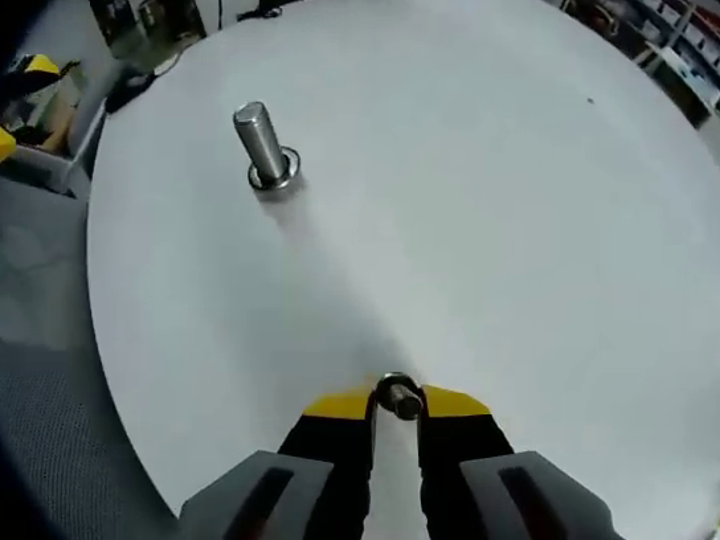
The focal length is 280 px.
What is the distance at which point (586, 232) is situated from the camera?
0.158 m

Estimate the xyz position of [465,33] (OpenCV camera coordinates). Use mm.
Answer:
(132, -320, 256)

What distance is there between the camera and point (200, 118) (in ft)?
0.703

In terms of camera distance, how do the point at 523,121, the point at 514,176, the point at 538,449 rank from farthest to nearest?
the point at 523,121 → the point at 514,176 → the point at 538,449

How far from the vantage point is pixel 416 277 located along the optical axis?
154mm

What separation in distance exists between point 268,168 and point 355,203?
59mm

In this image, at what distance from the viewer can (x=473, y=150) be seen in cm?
18.3

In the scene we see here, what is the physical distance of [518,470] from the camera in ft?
0.155

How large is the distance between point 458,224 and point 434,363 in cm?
8.5

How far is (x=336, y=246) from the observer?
0.533 feet

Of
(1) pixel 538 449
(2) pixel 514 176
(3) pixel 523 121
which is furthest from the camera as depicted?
(3) pixel 523 121

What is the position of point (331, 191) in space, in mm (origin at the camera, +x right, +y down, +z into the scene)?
(-19, -50, 175)

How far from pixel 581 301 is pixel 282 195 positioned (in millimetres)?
213

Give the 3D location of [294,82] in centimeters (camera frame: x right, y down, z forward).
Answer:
(-6.7, -17.8, 22.0)

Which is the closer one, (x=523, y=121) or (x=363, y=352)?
(x=363, y=352)

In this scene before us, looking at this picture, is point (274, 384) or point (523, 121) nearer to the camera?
point (274, 384)

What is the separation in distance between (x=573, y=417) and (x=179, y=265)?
278 mm

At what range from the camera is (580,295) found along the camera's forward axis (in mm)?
144

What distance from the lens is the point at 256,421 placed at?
0.132m

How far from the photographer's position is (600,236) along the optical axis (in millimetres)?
156

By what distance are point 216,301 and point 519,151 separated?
24.4cm

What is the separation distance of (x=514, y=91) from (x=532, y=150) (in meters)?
0.088

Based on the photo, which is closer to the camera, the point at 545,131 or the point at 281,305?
the point at 281,305
